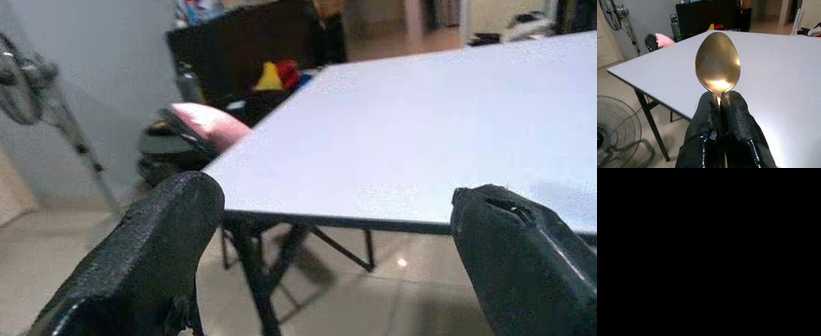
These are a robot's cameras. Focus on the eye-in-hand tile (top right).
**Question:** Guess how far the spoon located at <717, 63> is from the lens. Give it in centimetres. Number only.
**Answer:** 12.3

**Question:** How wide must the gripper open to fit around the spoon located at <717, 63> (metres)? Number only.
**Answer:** 0.044

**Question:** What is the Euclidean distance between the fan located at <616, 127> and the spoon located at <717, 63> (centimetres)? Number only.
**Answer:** 85.3

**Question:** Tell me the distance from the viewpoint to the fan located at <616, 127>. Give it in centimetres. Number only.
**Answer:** 76.3

